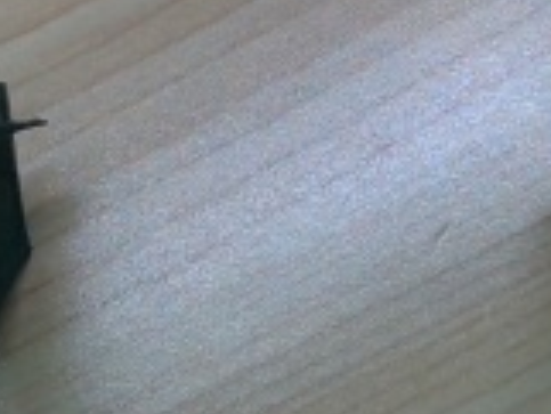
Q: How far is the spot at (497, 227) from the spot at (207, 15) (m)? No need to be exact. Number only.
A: 0.06
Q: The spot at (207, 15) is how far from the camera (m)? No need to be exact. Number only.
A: 0.12
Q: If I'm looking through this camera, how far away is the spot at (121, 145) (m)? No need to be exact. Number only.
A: 0.12
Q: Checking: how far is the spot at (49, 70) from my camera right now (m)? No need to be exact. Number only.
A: 0.12
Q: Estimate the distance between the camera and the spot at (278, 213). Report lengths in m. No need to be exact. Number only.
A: 0.11
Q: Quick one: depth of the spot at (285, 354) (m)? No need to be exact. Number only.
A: 0.11
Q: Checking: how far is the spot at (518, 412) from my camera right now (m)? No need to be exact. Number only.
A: 0.10
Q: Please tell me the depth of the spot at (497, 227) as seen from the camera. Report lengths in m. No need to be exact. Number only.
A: 0.11
